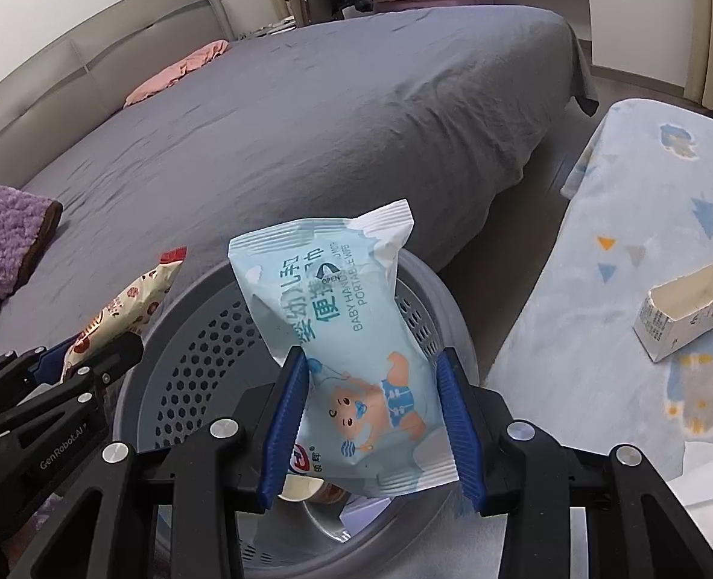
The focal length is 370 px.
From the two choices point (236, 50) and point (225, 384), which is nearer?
point (225, 384)

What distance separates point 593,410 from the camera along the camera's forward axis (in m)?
0.164

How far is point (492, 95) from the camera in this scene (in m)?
0.542

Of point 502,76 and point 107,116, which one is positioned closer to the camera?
point 502,76

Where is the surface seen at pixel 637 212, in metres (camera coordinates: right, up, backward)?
(0.234, 0.062, -0.238)

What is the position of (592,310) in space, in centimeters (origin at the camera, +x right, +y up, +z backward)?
(15.0, -1.5, -20.2)

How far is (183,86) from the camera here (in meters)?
1.227

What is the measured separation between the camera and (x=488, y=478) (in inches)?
2.53

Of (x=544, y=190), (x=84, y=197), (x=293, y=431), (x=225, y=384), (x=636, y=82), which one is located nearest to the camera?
(x=293, y=431)

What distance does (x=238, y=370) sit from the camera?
0.357 metres

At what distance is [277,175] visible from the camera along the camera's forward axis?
15.32 inches

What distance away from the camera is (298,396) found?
0.102 metres

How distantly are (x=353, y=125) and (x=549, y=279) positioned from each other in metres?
0.311

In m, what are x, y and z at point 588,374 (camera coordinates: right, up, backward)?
(0.132, -0.050, -0.178)

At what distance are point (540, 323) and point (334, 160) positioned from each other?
293mm

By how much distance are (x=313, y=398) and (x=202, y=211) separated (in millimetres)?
321

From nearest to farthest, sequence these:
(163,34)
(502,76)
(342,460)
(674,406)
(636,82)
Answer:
(342,460), (674,406), (502,76), (636,82), (163,34)

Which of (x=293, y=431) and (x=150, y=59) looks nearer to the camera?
(x=293, y=431)

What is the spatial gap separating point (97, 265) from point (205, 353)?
19.5cm

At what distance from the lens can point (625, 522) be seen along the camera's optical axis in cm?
4.4

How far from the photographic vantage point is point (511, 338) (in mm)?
211

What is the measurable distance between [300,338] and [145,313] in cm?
11.4

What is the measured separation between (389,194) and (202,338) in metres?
0.278
